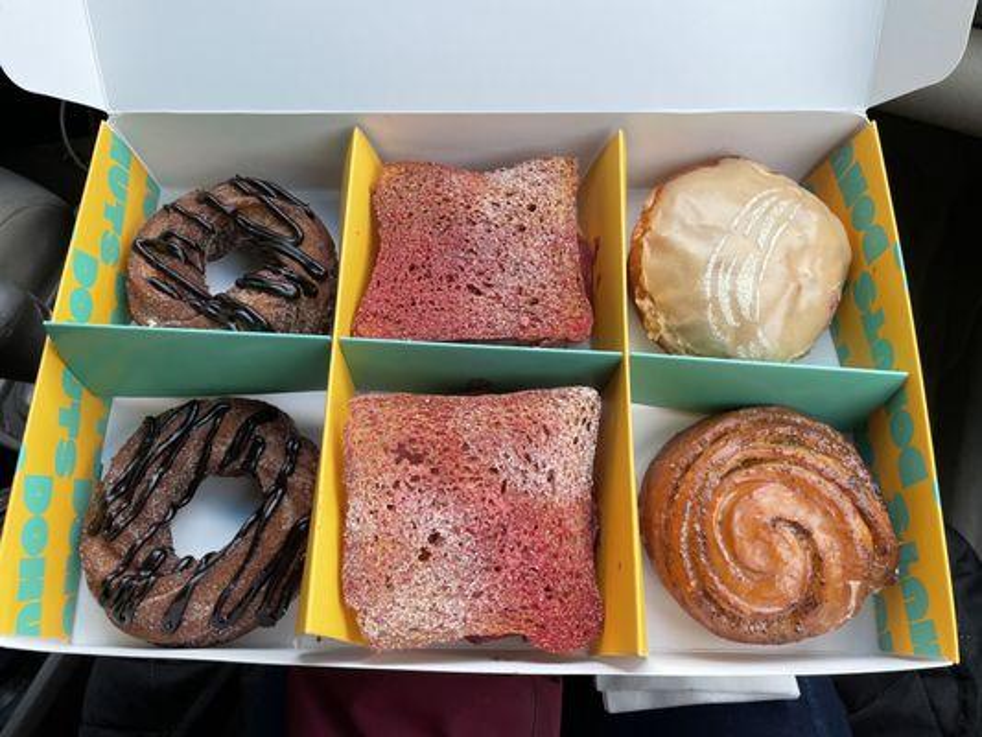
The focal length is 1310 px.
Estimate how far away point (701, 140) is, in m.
0.55
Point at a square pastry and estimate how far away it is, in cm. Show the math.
Location: (472, 518)
Opposite edges: (345, 478), (592, 555)
Apparent size = √((592 − 345)² + (555 − 478)²) = 259 px
Real size ≈ 9.7 cm
Distance from the camera = focal length × real size ÷ apparent size = 1310 × 9.7 ÷ 259 = 49.1 cm
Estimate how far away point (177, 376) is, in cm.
53.0
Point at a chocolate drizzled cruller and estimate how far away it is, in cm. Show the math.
Location: (170, 487)
Opposite edges: (133, 634), (271, 406)
Apparent size = √((271 − 133)² + (634 − 406)²) = 267 px
Real size ≈ 10.4 cm
Distance from the camera = focal length × real size ÷ apparent size = 1310 × 10.4 ÷ 267 = 51.0 cm
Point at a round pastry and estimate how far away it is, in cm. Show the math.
Location: (765, 526)
Opposite edges: (649, 468), (885, 584)
Apparent size = √((885 − 649)² + (584 − 468)²) = 263 px
Real size ≈ 9.9 cm
Distance from the camera = focal length × real size ÷ apparent size = 1310 × 9.9 ÷ 263 = 49.3 cm
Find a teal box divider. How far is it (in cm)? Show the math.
Location: (190, 360)
Opposite edges: (58, 349), (327, 367)
Apparent size = √((327 − 58)² + (367 − 349)²) = 270 px
Real size ≈ 10.6 cm
Distance from the camera = focal length × real size ÷ apparent size = 1310 × 10.6 ÷ 270 = 51.4 cm
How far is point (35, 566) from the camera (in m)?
0.50
